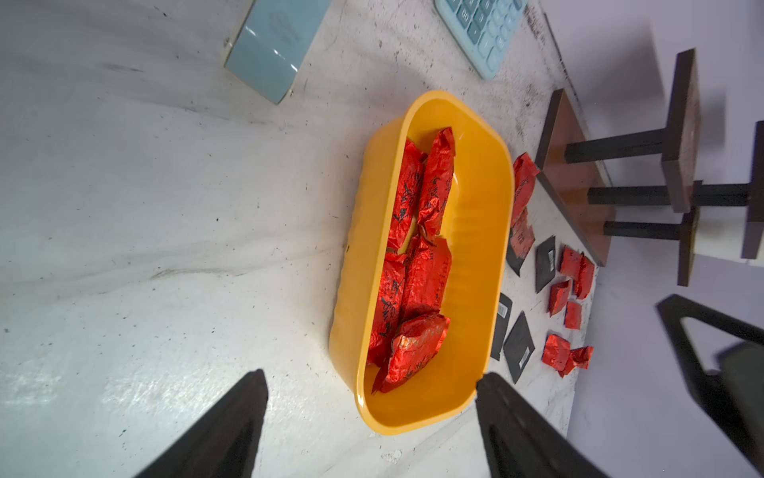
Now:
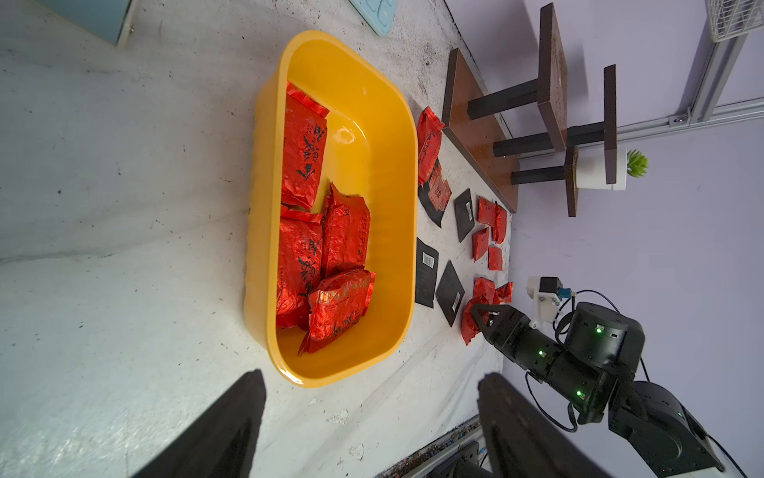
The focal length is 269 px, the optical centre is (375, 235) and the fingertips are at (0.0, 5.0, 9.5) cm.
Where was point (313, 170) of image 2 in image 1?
[407, 214]
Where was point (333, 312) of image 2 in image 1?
[410, 357]
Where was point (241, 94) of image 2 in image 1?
[356, 139]
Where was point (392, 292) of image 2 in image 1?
[465, 341]
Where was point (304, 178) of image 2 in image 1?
[397, 221]
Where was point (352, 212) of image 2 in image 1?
[436, 256]
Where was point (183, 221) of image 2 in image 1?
[296, 250]
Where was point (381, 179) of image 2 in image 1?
[468, 223]
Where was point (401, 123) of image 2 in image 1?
[499, 172]
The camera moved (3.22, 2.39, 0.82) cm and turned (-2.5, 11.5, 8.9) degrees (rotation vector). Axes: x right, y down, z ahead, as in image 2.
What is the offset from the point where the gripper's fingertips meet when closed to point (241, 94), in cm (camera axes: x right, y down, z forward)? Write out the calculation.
Same point in image 1: (356, 139)
Lens distortion: small
Without the rotation = (356, 139) rotated by (2.5, -11.5, -8.9) degrees = (283, 130)
Disparity in x = 283 - 241 = 42 px
Pixels from centre = 283 - 375 = -92 px
Depth = (focal length · move right - pixels from centre · move ahead) / disparity = (269 · 3.22 - (-92) · 0.82) / 42 = (866.18 - (-75.44)) / 42 = 941.62 / 42 = 22.4 cm
Right of the camera ≈ -11.2 cm
Down from the camera ≈ -11.0 cm
From the fingertips = (right, down, depth) - fingertips = (-11.2, -11.0, 22.4) - (0.0, 5.0, 9.5) = (-11.2, -16.0, 12.9) cm
Between the fingers? no
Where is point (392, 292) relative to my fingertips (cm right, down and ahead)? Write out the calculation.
Same point in image 1: (465, 341)
Lens distortion: small
Without the rotation = (465, 341) rotated by (2.5, -11.5, -8.9) degrees = (421, 313)
Disparity in x = 421 - 392 = 29 px
Pixels from centre = 421 - 375 = 46 px
Depth = (focal length · move right - pixels from centre · move ahead) / disparity = (269 · 3.22 - 46 · 0.82) / 29 = (866.18 - 37.72) / 29 = 828.46 / 29 = 28.6 cm
Right of the camera ≈ 1.8 cm
Down from the camera ≈ 5.6 cm
From the fingertips = (right, down, depth) - fingertips = (1.8, 5.6, 28.6) - (0.0, 5.0, 9.5) = (1.8, 0.6, 19.1) cm
Between the fingers? no
